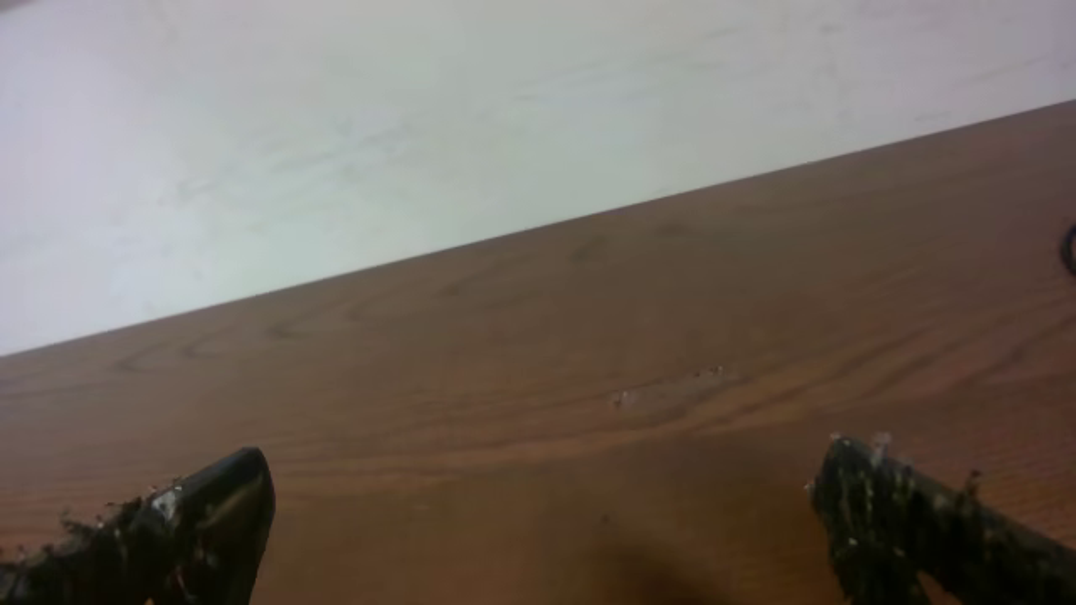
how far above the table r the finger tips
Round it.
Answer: 17 cm
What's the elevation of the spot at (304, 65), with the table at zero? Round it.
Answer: 22 cm
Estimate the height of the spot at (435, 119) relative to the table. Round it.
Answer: 13 cm
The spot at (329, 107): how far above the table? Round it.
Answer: 17 cm
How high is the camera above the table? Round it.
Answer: 24 cm
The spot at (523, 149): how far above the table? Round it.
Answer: 8 cm
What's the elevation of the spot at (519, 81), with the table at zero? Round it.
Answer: 15 cm
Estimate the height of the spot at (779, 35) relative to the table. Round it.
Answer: 12 cm
